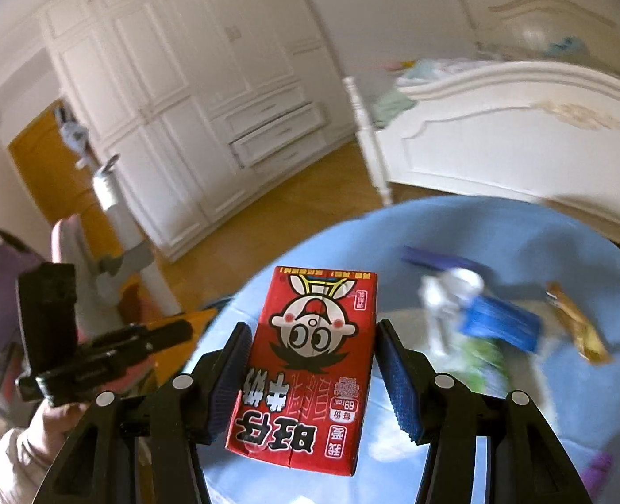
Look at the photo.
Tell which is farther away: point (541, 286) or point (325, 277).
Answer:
Point (541, 286).
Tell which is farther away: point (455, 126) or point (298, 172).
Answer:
Point (298, 172).
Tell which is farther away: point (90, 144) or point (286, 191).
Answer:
Point (286, 191).
